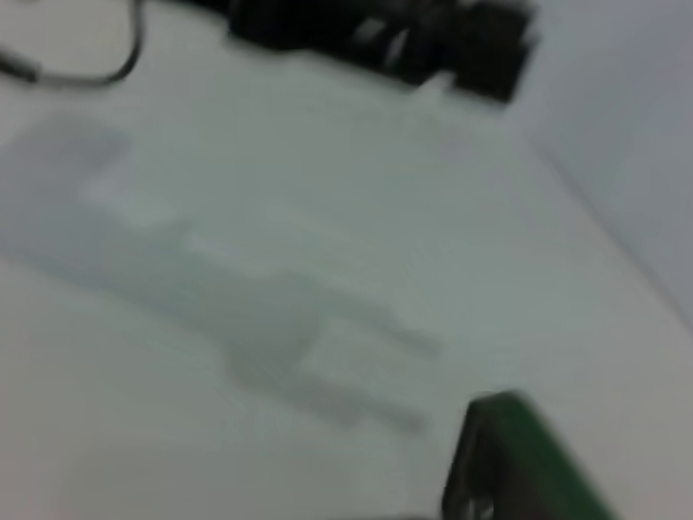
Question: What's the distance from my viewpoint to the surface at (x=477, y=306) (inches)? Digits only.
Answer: 19.5

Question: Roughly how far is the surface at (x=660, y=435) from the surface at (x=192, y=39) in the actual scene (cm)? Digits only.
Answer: 41.0

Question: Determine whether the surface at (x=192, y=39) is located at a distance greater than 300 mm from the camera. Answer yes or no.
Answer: yes

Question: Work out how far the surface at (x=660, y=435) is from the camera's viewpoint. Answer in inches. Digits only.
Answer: 17.9

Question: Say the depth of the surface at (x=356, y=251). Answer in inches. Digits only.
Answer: 19.6

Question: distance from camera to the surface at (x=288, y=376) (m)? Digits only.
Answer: 0.394

